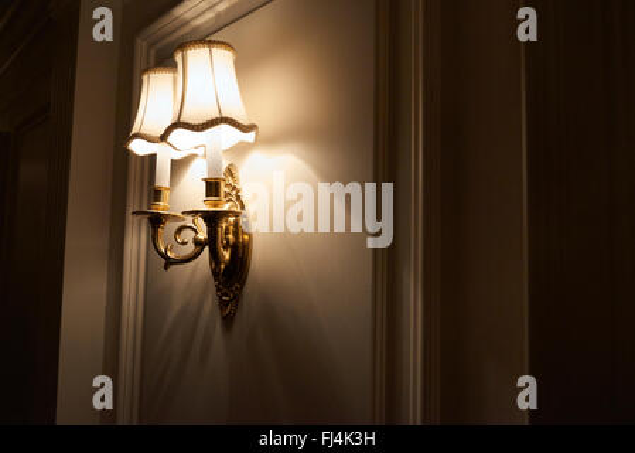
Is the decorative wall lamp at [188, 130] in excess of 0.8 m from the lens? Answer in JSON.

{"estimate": true}

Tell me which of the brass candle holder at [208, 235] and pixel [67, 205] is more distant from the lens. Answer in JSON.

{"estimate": "pixel [67, 205]"}

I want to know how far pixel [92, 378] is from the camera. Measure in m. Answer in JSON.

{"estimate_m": 1.56}

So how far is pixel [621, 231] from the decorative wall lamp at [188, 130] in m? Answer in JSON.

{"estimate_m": 0.54}

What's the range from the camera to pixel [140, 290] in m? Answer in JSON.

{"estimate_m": 1.48}

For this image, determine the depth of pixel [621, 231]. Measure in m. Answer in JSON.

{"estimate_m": 0.97}

